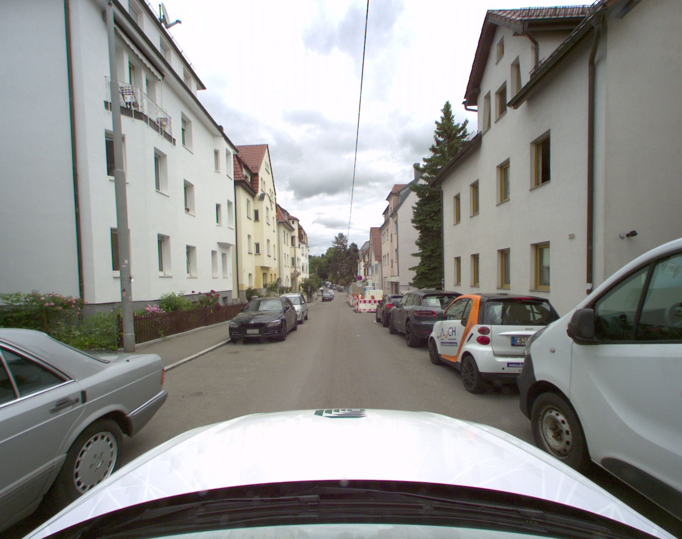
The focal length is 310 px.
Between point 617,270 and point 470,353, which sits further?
point 470,353

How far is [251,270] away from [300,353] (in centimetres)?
2211

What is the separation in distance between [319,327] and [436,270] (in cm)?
1198

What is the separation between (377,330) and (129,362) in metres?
10.2

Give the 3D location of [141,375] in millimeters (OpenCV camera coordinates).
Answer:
(-1920, 1003, 2891)

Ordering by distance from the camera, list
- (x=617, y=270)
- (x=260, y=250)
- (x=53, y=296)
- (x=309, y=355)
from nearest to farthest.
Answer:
(x=617, y=270)
(x=309, y=355)
(x=53, y=296)
(x=260, y=250)

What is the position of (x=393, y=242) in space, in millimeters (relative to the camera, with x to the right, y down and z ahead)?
(5613, -2823, 33505)

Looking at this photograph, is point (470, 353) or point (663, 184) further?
point (663, 184)

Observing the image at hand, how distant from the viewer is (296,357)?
7304 millimetres

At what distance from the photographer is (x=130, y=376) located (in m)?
2.76

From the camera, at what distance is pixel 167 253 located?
489 inches

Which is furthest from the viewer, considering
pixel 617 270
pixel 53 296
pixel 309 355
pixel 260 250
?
pixel 260 250

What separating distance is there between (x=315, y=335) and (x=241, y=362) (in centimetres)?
435

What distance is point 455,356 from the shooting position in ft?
18.3

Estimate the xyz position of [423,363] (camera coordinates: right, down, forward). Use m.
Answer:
(1.79, 2.01, 6.65)

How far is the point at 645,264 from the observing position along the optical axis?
80.2 inches

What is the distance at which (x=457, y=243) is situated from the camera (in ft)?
49.0

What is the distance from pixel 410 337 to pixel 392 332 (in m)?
2.97

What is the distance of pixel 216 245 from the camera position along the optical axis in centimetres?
1895

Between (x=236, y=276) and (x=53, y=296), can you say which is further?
(x=236, y=276)

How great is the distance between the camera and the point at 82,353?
2.35 metres

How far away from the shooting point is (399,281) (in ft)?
100

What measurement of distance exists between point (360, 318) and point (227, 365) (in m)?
12.4
